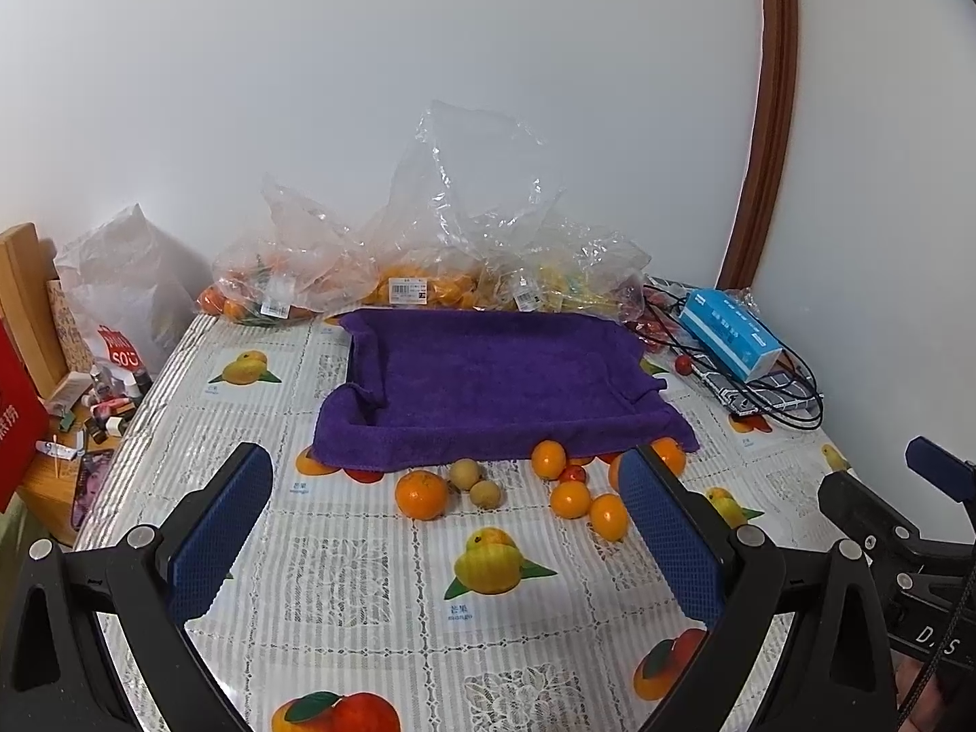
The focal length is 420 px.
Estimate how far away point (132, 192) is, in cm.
55.5
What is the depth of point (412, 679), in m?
0.198
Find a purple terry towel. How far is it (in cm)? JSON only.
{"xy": [439, 385], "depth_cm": 45.4}
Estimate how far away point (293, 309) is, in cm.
51.4
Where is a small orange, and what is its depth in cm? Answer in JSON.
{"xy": [420, 492], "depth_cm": 30.5}
